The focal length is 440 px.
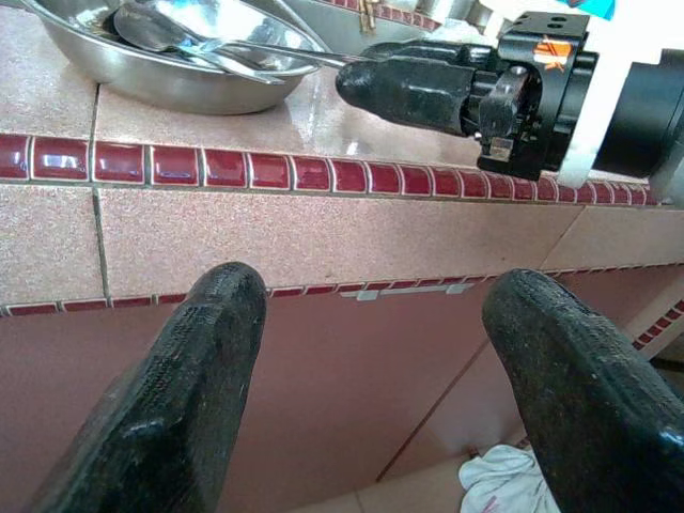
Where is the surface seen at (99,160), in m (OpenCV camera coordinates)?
(-0.093, -0.035, 0.162)

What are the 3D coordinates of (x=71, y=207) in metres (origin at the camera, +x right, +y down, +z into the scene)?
(-0.105, -0.017, 0.164)

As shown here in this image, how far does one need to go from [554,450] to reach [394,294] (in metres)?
0.286

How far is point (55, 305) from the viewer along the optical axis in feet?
0.633

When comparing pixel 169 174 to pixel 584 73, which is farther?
pixel 169 174

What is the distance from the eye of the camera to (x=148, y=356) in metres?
0.066

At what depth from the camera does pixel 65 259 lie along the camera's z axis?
0.177 metres

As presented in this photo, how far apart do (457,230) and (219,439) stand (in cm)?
20.6

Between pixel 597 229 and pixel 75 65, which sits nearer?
pixel 75 65

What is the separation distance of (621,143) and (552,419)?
119mm

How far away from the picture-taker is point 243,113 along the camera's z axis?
0.212m

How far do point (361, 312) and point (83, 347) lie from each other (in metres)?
0.201

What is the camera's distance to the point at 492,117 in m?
0.149

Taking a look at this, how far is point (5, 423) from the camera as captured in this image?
309mm

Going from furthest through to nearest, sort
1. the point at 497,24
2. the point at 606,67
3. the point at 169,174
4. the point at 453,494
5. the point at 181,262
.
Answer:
the point at 453,494 → the point at 497,24 → the point at 181,262 → the point at 169,174 → the point at 606,67

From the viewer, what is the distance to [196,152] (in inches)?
7.11

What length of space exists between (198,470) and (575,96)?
0.158 meters

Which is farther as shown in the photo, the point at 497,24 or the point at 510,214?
the point at 497,24

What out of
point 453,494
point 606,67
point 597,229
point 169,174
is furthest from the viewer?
point 453,494

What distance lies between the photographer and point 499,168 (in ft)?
0.561

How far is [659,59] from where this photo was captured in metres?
0.145

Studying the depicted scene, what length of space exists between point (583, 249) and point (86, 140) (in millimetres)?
327

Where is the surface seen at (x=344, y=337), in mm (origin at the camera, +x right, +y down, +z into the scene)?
(0, 75, 383)
